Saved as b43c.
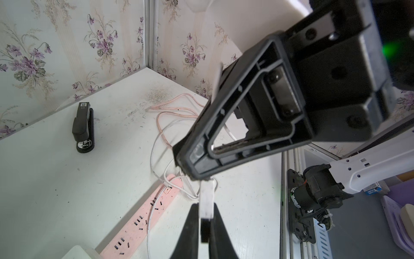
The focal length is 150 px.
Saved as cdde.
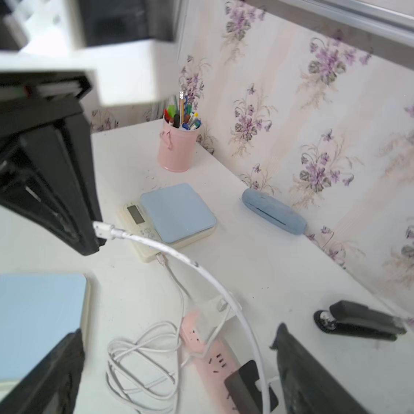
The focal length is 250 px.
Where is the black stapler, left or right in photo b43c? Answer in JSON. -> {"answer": "left"}
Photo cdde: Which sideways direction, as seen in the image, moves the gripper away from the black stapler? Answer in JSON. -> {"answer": "left"}
